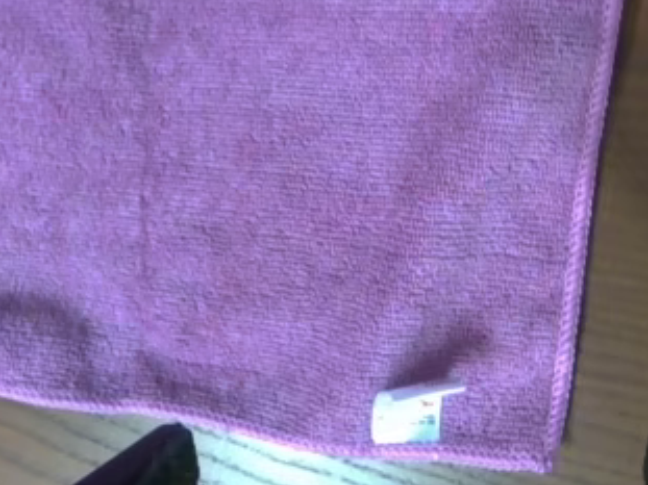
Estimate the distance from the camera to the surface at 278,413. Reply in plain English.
The depth of the surface at 278,413 is 0.210 m.
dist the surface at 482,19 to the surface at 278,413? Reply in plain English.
The distance of the surface at 482,19 from the surface at 278,413 is about 0.130 m.
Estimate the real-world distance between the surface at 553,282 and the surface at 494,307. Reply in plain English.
The Euclidean distance from the surface at 553,282 to the surface at 494,307 measures 0.018 m.
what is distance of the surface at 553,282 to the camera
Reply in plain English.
From the viewpoint of this photo, the surface at 553,282 is 0.183 m away.
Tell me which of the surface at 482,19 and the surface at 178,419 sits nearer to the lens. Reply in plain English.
Looking at the surface at 482,19 and the surface at 178,419, the camera sits closer to the surface at 482,19.
